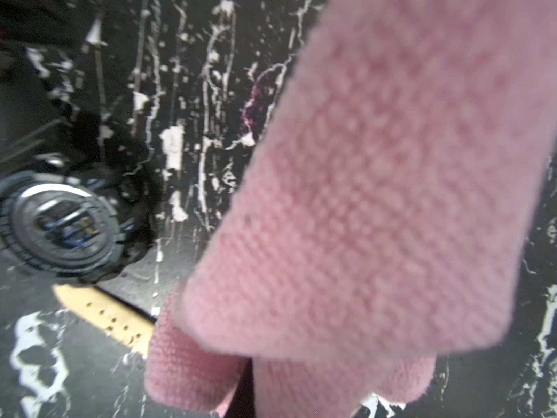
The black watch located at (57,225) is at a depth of eleven centimetres.
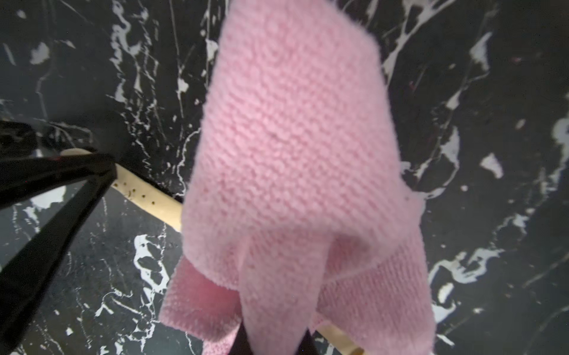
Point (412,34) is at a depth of eight centimetres.
